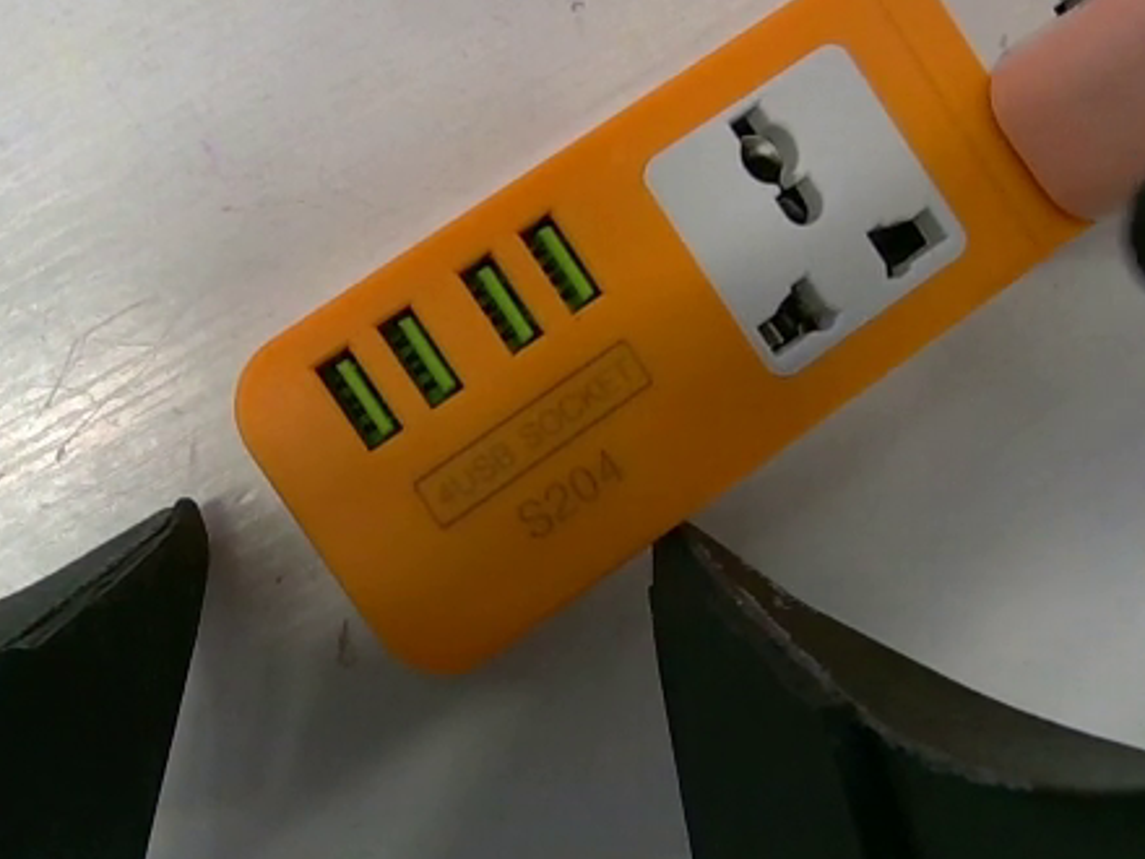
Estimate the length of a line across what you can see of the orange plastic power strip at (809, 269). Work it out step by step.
Actual size ≈ 4.8 cm
Opposite edges: (680, 75), (880, 376)
Size in the image = √((880 − 680)² + (376 − 75)²) = 361 px
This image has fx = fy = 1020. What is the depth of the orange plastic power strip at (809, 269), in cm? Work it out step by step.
Distance from the camera = focal length × actual size ÷ size in the image = 1020 × 4.8 ÷ 361 = 13.6 cm
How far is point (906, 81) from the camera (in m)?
0.138
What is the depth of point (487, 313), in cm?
13.5
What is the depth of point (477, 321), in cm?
13.1
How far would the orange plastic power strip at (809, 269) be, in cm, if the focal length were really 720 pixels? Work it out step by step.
Distance from the camera = focal length × actual size ÷ size in the image = 720 × 4.8 ÷ 361 = 9.6 cm
